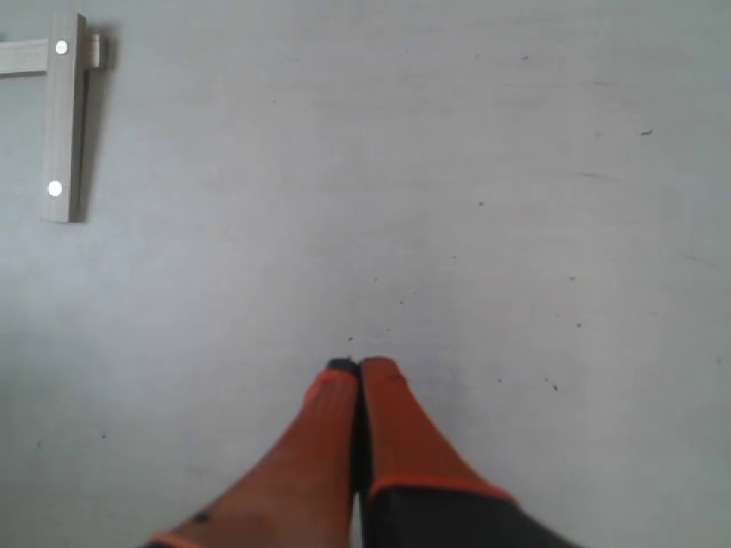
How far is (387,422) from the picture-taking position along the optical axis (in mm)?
89

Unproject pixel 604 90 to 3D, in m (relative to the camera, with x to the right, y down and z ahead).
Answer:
(0.108, -0.071, 0.255)

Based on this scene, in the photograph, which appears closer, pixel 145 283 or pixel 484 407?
pixel 484 407

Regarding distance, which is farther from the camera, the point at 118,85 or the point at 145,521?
the point at 118,85

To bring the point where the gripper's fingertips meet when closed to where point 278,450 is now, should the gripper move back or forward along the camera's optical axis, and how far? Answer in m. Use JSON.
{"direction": "back", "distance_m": 0.039}

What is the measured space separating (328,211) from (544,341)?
0.387ft

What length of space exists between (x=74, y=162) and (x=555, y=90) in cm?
24.9

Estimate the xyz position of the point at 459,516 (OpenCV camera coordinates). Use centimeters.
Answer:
(1.1, 3.1, 6.5)

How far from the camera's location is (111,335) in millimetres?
299

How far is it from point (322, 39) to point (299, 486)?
257 mm

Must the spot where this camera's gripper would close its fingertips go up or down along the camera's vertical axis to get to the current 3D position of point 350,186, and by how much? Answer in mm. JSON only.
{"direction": "up", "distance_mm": 63}

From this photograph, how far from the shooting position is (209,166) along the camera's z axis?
11.65 inches

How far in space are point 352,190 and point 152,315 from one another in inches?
4.87

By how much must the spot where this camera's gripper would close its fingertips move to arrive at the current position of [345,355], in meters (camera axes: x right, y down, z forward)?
(-0.008, 0.019, 0.151)

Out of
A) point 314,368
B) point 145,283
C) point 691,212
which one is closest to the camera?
point 691,212

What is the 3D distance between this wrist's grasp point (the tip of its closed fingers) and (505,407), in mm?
152

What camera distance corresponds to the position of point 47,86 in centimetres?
30.8

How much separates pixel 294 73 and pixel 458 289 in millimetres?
138

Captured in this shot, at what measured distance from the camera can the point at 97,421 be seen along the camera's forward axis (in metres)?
0.296

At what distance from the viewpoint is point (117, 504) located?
0.951 feet

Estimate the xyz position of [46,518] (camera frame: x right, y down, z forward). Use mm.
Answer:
(-167, 142, 298)

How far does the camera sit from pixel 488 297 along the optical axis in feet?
0.847

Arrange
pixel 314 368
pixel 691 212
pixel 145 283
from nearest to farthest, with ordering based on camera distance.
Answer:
pixel 691 212
pixel 314 368
pixel 145 283

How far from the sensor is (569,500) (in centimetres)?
24.4

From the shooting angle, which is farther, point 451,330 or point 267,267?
point 267,267

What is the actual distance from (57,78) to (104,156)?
48mm

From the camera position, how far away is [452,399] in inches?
10.15
